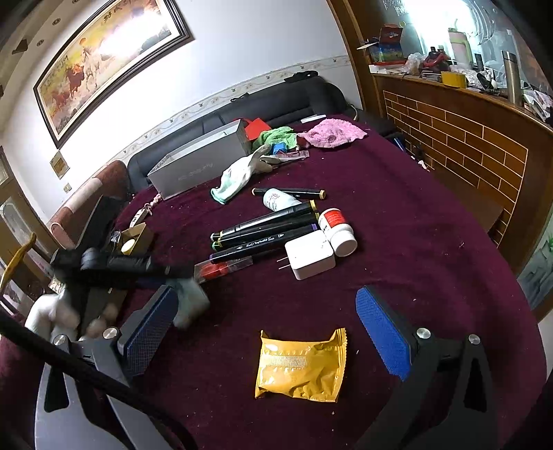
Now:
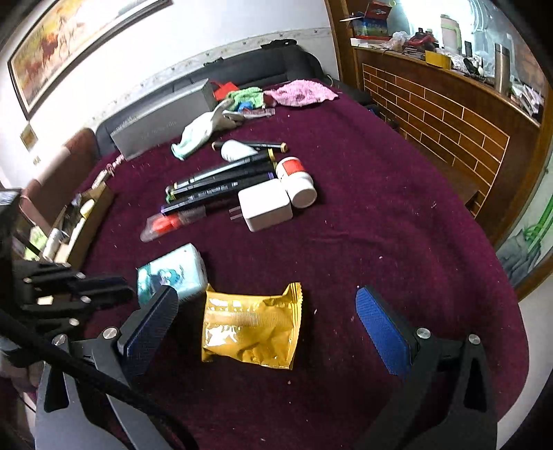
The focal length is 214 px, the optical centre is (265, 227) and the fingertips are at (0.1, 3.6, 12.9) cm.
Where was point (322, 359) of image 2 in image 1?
[362, 392]
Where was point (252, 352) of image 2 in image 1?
[302, 389]
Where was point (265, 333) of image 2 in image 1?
[315, 373]
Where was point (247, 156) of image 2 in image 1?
[291, 206]
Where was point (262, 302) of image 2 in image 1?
[313, 347]
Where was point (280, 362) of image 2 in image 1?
[327, 396]
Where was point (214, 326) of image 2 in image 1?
[269, 368]
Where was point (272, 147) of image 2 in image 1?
[312, 195]
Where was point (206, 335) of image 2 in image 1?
[261, 375]
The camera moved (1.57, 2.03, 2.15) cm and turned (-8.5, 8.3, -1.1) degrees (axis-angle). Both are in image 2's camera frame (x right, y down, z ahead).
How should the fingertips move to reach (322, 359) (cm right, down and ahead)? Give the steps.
In image 1: (362, 392)
Lens distortion: too large to triangulate
Depth ~ 13.0 cm
Right of the camera ~ 4.2 cm
Down from the camera ~ 9.6 cm
Offset = (right, down, depth) - fingertips = (4.2, 9.6, 13.0) - (0.1, 3.6, 12.9) = (4.1, 6.0, 0.1) cm
Would closing now pinch that exact spot? no
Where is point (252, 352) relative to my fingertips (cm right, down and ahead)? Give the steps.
In image 1: (302, 389)
Lens distortion: too large to triangulate
Depth ~ 13.2 cm
Right of the camera ~ -1.0 cm
Down from the camera ~ 8.8 cm
Offset = (right, down, depth) - fingertips = (-1.0, 8.8, 13.2) - (0.1, 3.6, 12.9) = (-1.1, 5.2, 0.3) cm
Would closing now pinch that exact spot? no
